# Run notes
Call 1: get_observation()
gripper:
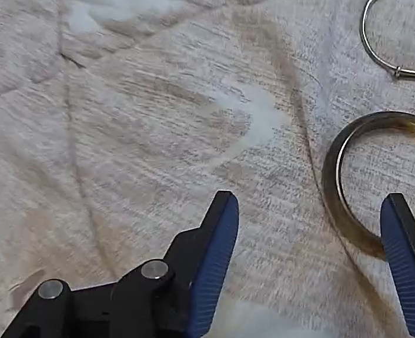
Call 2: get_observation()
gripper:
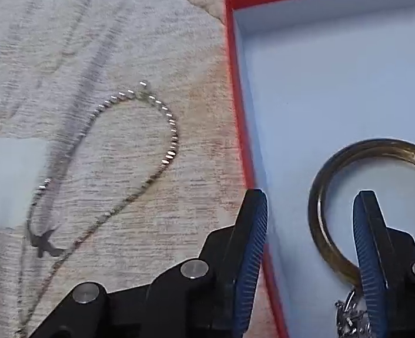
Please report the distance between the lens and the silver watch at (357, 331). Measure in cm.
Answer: 14 centimetres.
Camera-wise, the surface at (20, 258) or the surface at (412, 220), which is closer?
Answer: The surface at (412, 220).
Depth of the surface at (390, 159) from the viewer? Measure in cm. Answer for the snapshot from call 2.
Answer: 16 centimetres.
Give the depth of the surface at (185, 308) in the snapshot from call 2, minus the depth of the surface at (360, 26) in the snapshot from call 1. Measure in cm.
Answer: -11 centimetres.
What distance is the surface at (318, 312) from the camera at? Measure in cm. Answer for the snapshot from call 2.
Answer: 15 centimetres.
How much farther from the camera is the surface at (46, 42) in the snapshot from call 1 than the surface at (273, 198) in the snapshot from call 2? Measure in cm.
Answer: 6 centimetres.
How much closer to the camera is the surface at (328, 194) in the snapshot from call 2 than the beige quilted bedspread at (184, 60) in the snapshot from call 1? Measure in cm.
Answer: 3 centimetres.
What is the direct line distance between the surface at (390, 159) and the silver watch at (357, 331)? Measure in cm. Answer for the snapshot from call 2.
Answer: 9 centimetres.
